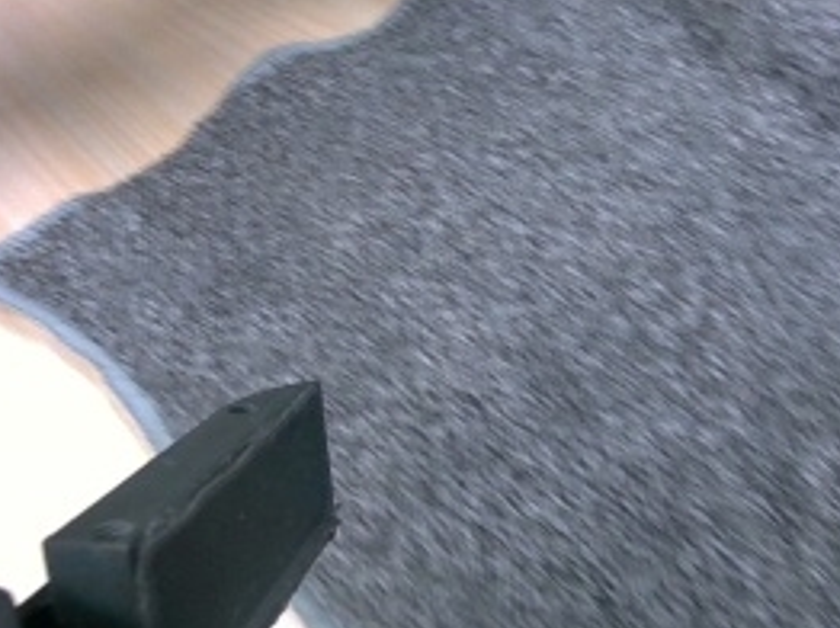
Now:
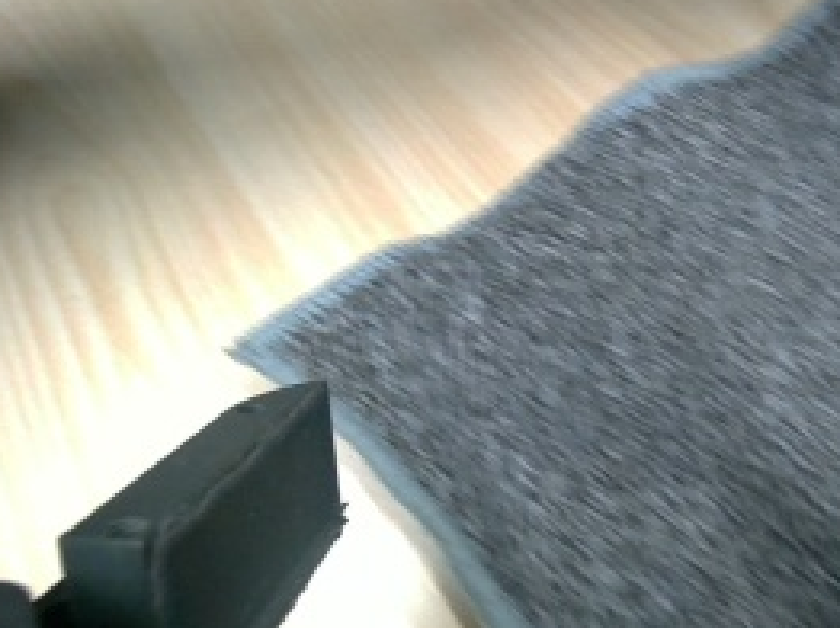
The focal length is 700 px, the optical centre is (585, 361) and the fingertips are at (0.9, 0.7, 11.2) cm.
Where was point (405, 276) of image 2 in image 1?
[85, 211]
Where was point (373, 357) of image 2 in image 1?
[64, 269]
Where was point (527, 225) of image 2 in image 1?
[179, 165]
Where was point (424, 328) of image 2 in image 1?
[99, 242]
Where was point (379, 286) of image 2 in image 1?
[65, 220]
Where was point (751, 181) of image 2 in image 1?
[352, 113]
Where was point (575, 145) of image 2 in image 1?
[219, 107]
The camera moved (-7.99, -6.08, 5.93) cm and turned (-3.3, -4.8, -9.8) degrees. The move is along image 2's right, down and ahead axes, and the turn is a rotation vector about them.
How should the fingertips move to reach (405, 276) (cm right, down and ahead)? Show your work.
Same point in image 1: (85, 211)
Lens distortion: small
Without the rotation = (85, 211) rotated by (3.3, 4.8, 9.8) degrees = (195, 102)
Disparity in x = 195 - 405 = -210 px
Pixels from centre = 195 - 585 = -390 px
Depth = (focal length × move right - pixels from centre × move ahead) / disparity = (700 × (-7.99) - (-390) × 5.93) / (-210) = (-5593 - (-2312.7)) / (-210) = -3280.3 / (-210) = 15.6 cm
Right of the camera = (x - centre x) × depth / focal length = (405 - 585) × 15.6 / 700 = -4.0 cm
Down from the camera = (y - centre y) × depth / focal length = (276 - 361) × 15.6 / 700 = -1.9 cm
Offset = (right, down, depth) - fingertips = (-4.0, -1.9, 15.6) - (0.9, 0.7, 11.2) = (-4.9, -2.6, 4.4) cm
Between the fingers? no
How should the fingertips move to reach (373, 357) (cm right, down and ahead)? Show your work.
Same point in image 1: (64, 269)
Lens distortion: small
Without the rotation = (64, 269) rotated by (3.3, 4.8, 9.8) degrees = (169, 155)
Disparity in x = 169 - 373 = -204 px
Pixels from centre = 169 - 585 = -416 px
Depth = (focal length × move right - pixels from centre × move ahead) / disparity = (700 × (-7.99) - (-416) × 5.93) / (-204) = (-5593 - (-2466.88)) / (-204) = -3126.12 / (-204) = 15.3 cm
Right of the camera = (x - centre x) × depth / focal length = (373 - 585) × 15.3 / 700 = -4.6 cm
Down from the camera = (y - centre y) × depth / focal length = (357 - 361) × 15.3 / 700 = -0.1 cm
Offset = (right, down, depth) - fingertips = (-4.6, -0.1, 15.3) - (0.9, 0.7, 11.2) = (-5.5, -0.8, 4.1) cm
Between the fingers? no
